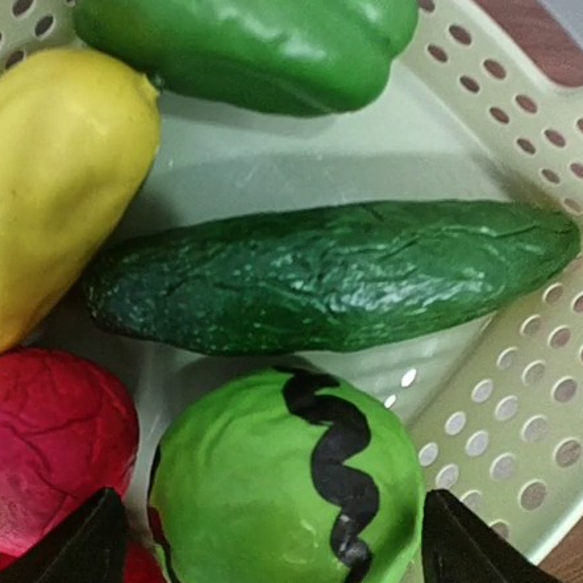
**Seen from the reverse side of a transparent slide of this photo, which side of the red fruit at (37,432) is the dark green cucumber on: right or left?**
Left.

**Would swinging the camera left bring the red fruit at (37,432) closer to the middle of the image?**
Yes.

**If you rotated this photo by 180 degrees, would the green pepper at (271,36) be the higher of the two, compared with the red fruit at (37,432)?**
No.

